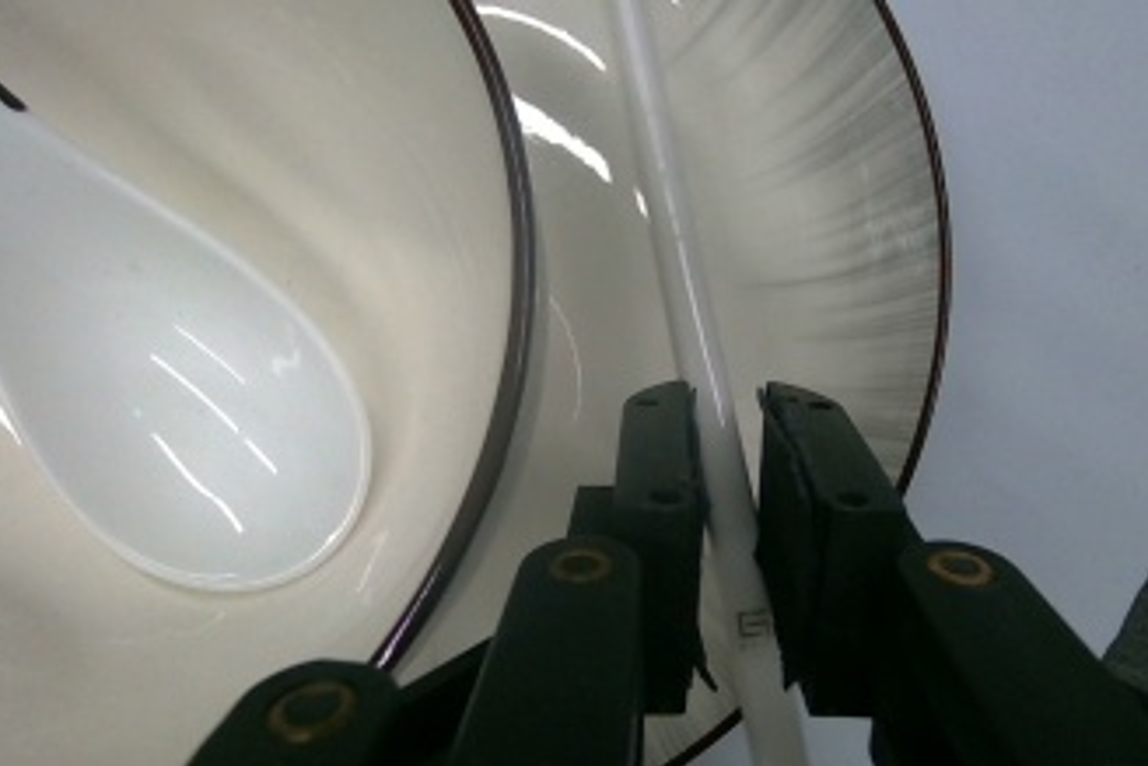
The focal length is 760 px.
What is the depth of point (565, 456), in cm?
13.0
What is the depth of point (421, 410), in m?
0.118
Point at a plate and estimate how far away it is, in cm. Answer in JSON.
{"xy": [299, 120], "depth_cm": 11.7}
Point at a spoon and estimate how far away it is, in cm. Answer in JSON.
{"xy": [183, 407], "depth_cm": 10.8}
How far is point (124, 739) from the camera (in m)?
0.111
